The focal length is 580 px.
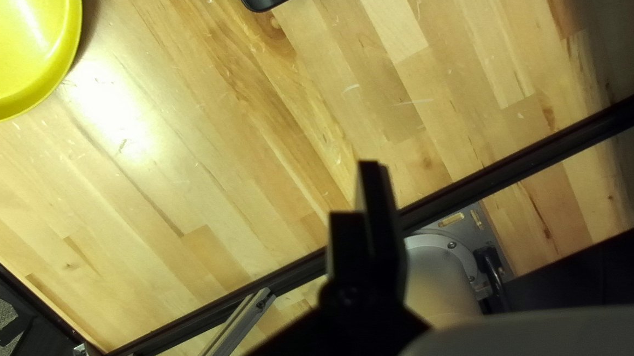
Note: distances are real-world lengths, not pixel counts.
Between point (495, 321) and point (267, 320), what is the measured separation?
63.5cm

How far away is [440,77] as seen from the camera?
54.7 centimetres

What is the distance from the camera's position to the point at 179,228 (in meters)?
0.61

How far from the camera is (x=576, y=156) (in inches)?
23.54

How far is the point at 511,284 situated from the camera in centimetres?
68.3

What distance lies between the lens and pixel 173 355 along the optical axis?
694 millimetres

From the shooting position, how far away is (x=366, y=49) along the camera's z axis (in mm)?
529

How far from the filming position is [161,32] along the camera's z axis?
1.673 ft

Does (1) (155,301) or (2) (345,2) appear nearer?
(2) (345,2)

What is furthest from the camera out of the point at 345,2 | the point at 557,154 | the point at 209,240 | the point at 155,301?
the point at 155,301

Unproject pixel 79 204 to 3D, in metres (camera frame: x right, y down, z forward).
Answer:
(-0.245, 0.028, 0.593)

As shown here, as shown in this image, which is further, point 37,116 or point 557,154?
point 557,154

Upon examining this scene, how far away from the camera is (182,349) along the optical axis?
2.249 ft

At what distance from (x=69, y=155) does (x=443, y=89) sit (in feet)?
1.20

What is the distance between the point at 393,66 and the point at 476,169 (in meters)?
0.15

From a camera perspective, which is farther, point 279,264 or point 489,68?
point 279,264

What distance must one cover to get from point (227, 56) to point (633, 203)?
1.506 ft

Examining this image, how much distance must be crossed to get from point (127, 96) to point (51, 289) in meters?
0.26

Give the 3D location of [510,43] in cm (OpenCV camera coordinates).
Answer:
(17.6, -12.3, 53.4)

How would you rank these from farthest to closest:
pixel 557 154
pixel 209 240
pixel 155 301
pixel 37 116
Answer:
pixel 155 301 > pixel 209 240 > pixel 557 154 > pixel 37 116

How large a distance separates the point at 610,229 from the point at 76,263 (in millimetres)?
593

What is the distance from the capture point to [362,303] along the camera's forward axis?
10.0 centimetres

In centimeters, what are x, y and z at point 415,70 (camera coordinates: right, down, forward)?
(9.1, -10.0, 54.1)
